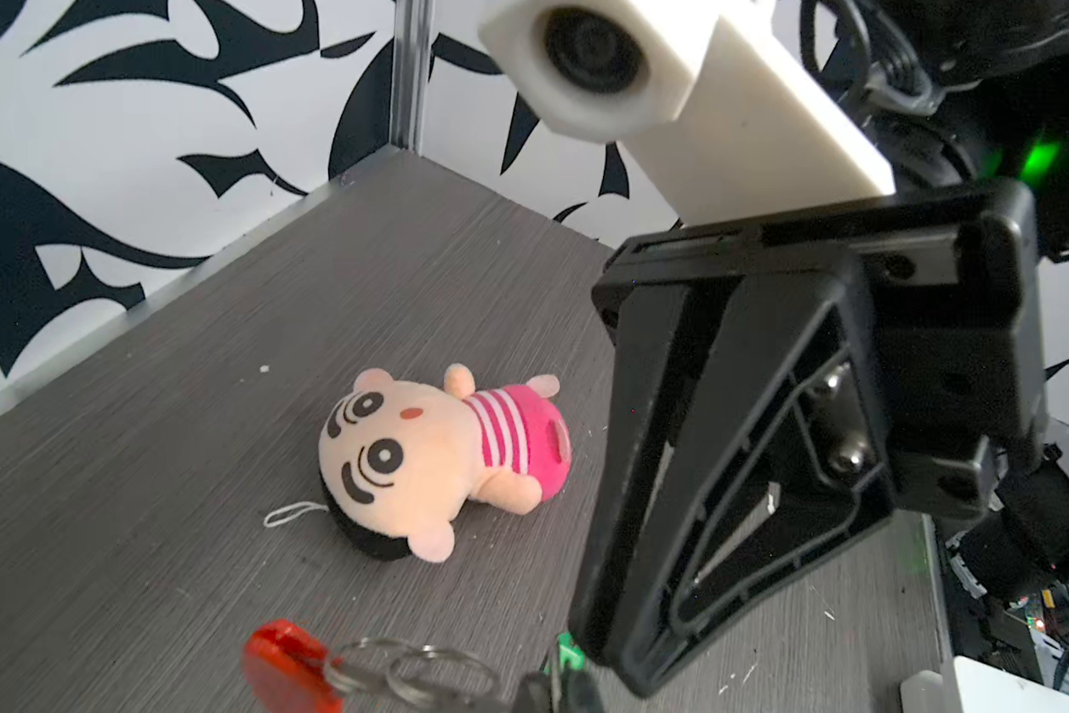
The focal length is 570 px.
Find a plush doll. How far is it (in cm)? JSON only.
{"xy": [415, 446], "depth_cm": 35.9}
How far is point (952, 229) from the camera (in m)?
0.110
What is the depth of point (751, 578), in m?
0.122
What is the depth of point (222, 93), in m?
0.517
